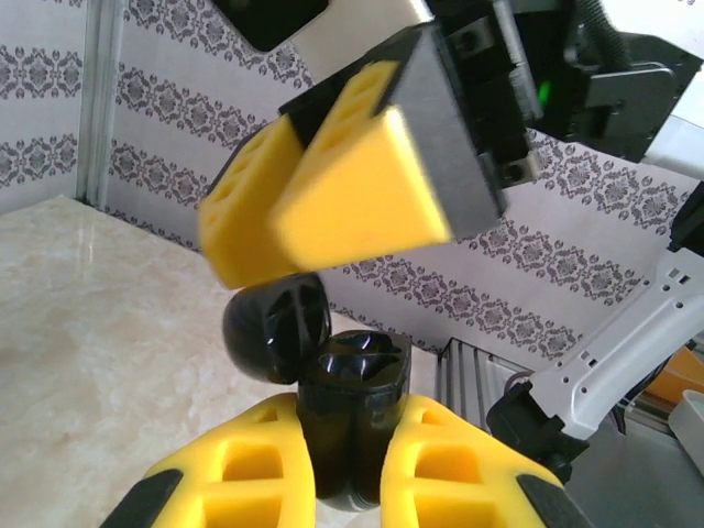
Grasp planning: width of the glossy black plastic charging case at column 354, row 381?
0.7 inches.
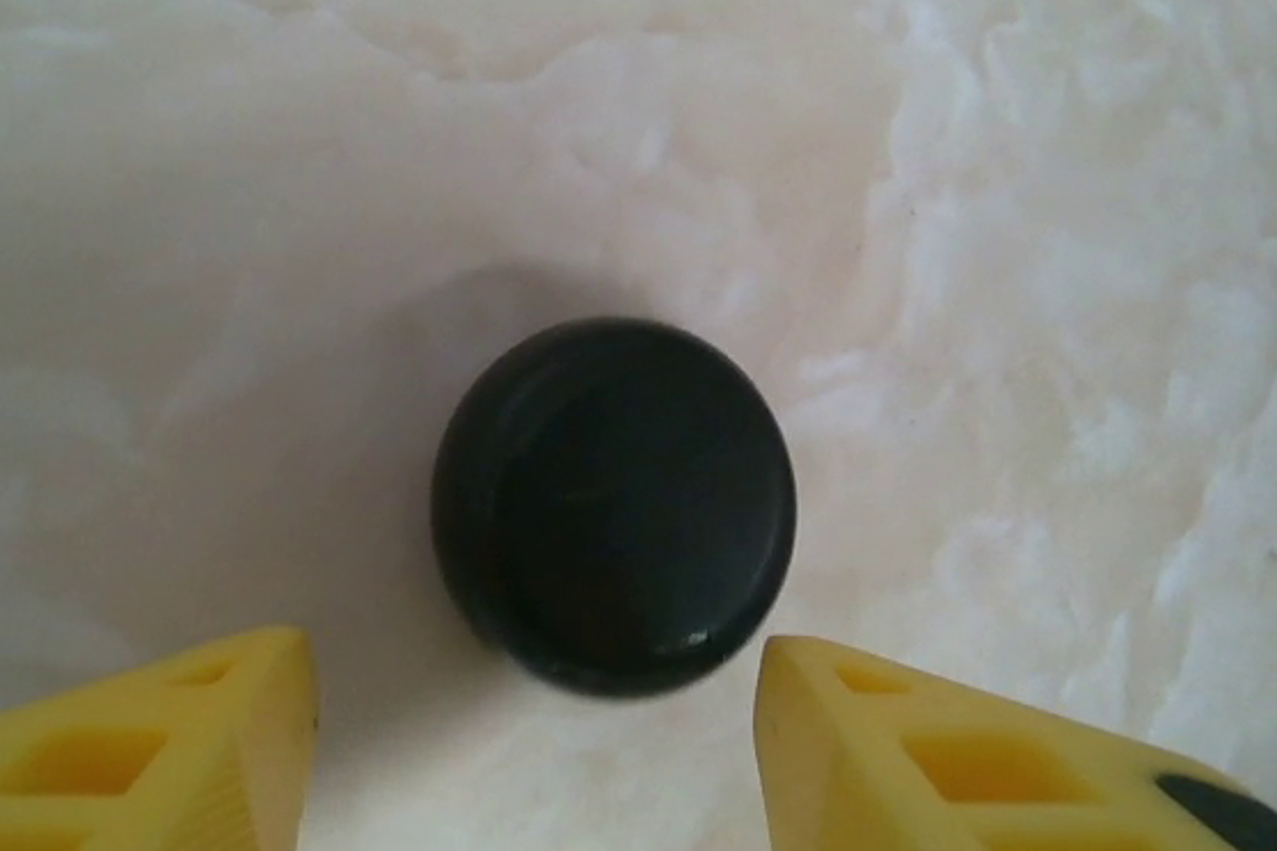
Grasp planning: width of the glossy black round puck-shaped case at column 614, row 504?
1.9 inches.
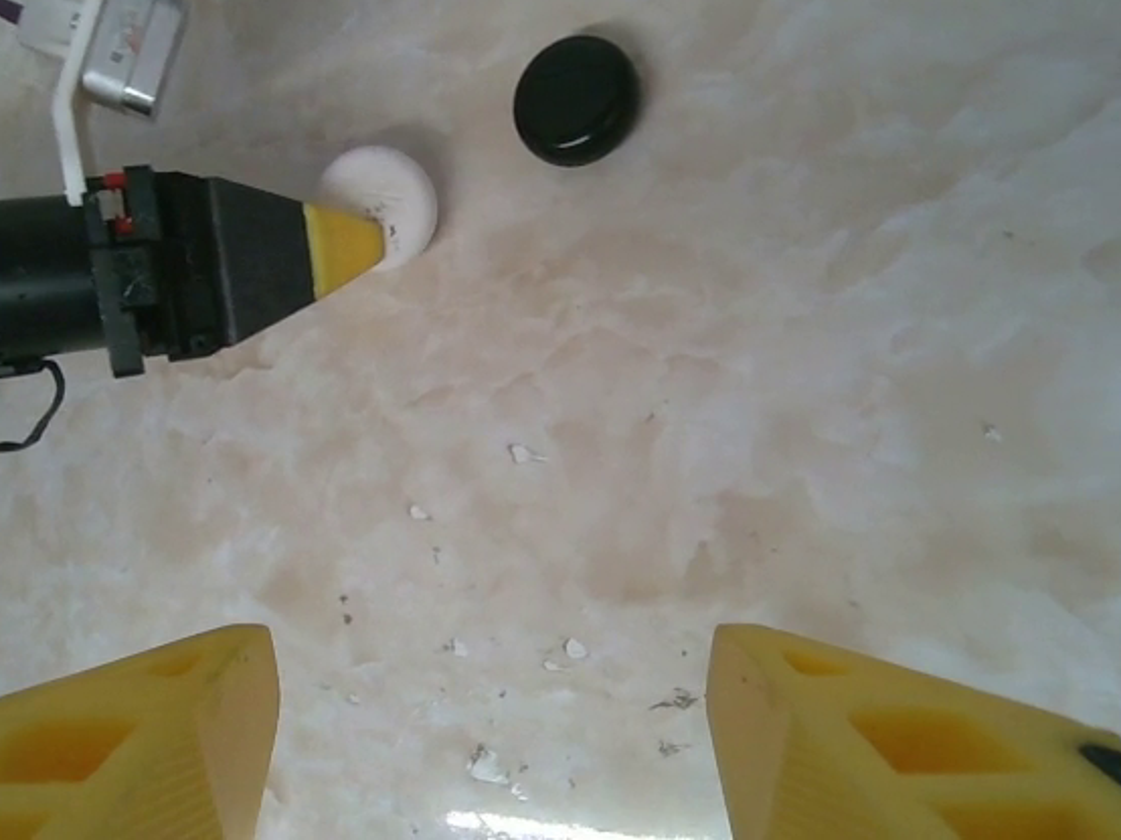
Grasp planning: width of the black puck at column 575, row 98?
1.9 inches.
